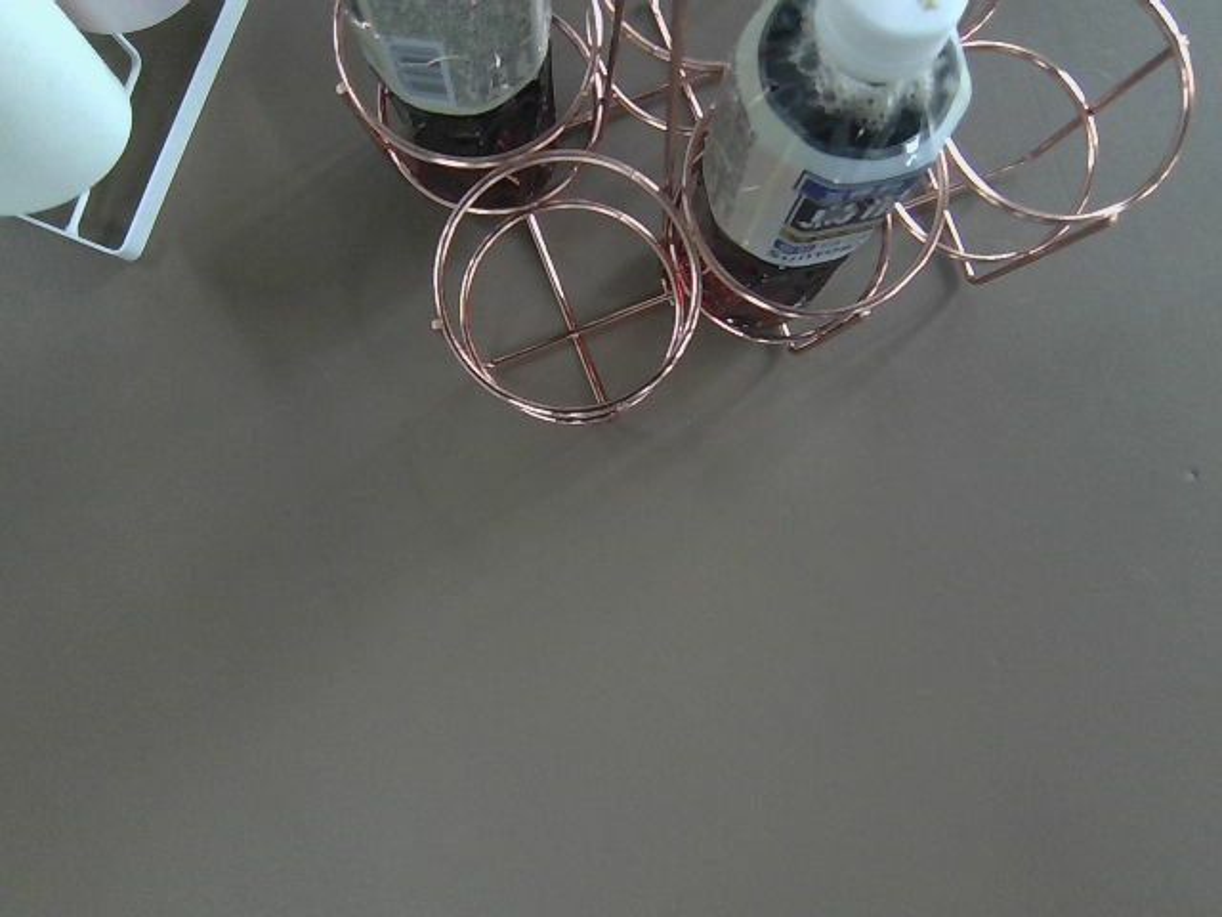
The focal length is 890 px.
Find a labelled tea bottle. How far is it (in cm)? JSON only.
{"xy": [846, 94], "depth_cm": 21.9}
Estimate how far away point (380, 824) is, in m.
0.400
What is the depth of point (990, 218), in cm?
40.6
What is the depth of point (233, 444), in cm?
39.9
